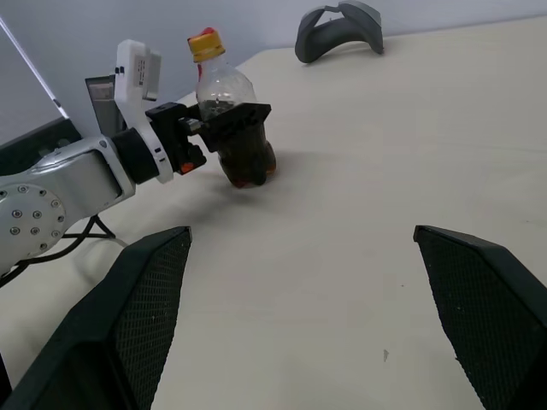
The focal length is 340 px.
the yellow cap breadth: 2.9 cm
